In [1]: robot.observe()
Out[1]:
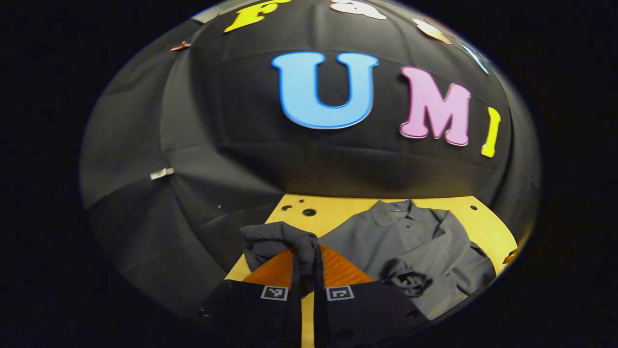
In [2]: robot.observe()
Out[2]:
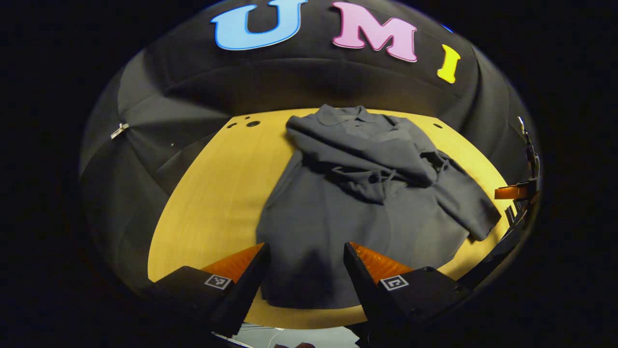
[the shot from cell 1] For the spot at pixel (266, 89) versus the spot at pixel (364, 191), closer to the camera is the spot at pixel (266, 89).
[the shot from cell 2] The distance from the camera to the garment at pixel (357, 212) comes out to 21.2 cm.
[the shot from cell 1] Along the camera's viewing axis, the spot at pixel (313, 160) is 55.1 cm out.
